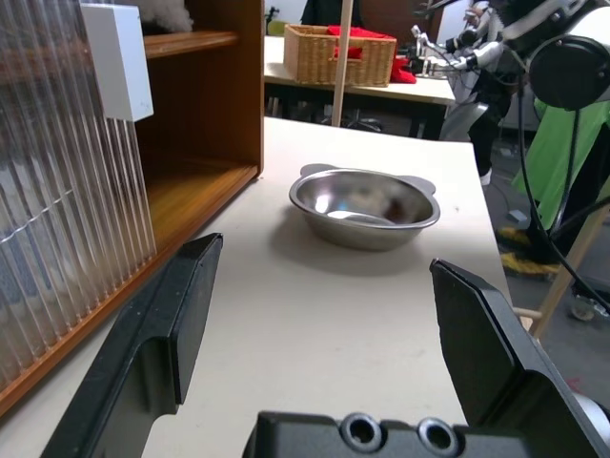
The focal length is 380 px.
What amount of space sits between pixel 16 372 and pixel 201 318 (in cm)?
16.5

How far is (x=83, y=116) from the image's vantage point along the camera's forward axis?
0.647ft

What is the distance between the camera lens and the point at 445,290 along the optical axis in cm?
10.3

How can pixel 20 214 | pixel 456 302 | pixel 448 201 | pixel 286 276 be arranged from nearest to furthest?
1. pixel 456 302
2. pixel 20 214
3. pixel 286 276
4. pixel 448 201

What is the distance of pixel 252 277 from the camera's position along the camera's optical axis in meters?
0.311

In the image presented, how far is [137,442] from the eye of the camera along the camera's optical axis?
6.9 cm

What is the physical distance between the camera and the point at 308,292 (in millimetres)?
299

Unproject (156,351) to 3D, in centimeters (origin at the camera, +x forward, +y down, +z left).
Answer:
(6.8, 2.2, 2.7)

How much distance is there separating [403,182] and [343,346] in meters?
0.203

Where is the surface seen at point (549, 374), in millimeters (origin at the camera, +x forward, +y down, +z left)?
(68, 26, -45)

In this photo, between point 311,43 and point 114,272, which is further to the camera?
point 311,43

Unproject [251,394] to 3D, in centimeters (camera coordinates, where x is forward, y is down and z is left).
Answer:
(21.7, 9.5, 3.1)

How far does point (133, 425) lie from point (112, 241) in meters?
0.192

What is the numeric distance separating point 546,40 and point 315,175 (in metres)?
0.232

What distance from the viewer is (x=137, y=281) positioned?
0.864 feet

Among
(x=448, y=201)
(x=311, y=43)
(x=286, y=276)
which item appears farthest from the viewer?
(x=311, y=43)

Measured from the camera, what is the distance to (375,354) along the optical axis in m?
0.247

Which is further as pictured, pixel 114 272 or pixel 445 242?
pixel 445 242

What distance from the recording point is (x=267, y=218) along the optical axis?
393 millimetres

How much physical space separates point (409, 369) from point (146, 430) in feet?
0.647

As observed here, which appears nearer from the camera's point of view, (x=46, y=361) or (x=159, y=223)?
(x=46, y=361)

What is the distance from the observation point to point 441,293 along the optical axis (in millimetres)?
105

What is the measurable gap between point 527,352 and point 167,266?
0.076m
